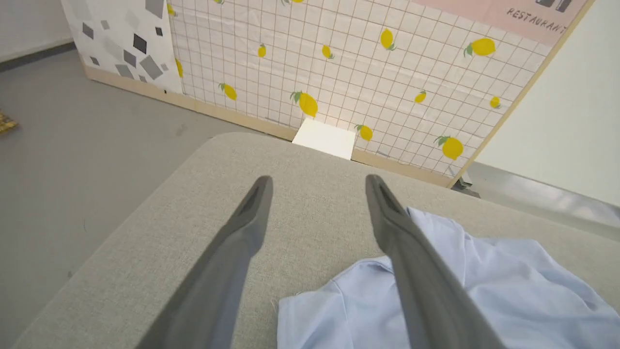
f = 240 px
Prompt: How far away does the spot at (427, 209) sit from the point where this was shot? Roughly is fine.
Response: 41 cm

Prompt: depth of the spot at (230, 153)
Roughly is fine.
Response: 44 cm

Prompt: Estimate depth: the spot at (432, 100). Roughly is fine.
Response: 82 cm

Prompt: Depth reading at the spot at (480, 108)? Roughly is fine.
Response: 80 cm

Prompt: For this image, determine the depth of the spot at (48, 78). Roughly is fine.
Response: 112 cm

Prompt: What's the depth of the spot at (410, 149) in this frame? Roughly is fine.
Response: 96 cm

